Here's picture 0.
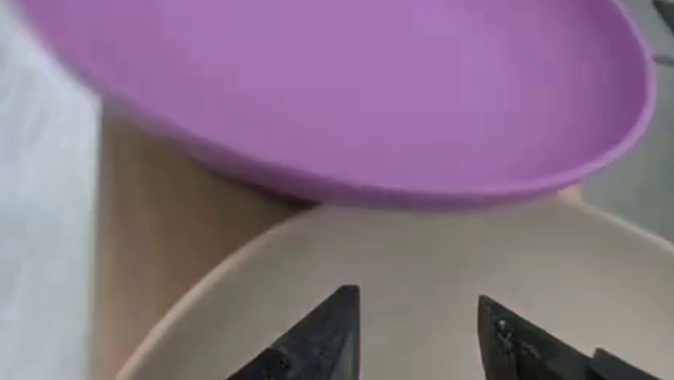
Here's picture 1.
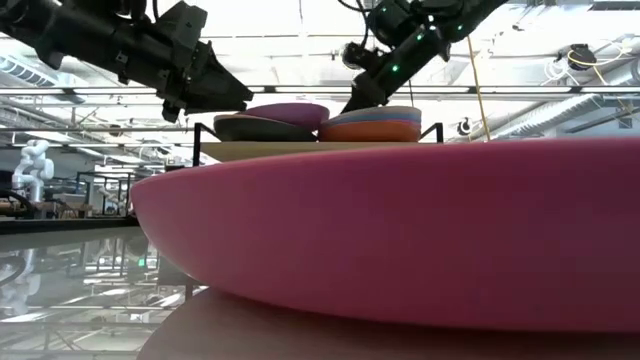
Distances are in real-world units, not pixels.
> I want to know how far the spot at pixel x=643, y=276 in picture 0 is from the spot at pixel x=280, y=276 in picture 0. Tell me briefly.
Roughly 13.6cm in a straight line.
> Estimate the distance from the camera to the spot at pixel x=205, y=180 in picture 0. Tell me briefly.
I'd estimate 16.3cm.
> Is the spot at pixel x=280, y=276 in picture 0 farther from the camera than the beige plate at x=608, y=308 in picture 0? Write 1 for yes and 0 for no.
0
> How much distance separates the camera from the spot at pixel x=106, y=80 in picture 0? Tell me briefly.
13.1cm.
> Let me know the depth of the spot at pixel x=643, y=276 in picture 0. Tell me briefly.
17.9cm or so.
